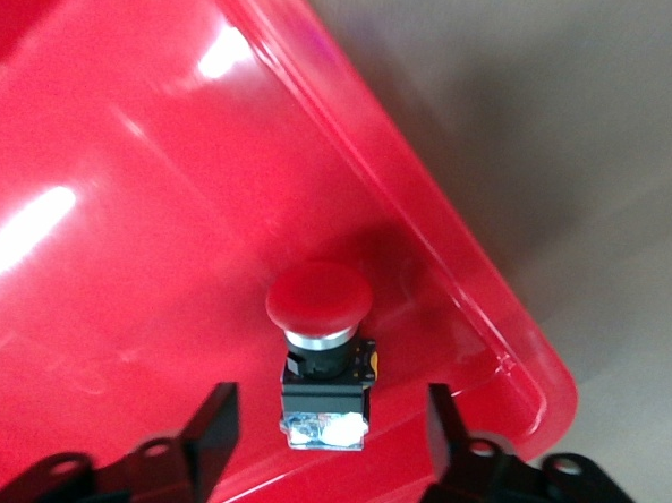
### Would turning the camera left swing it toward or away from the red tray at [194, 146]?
toward

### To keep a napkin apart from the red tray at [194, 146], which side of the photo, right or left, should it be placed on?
right

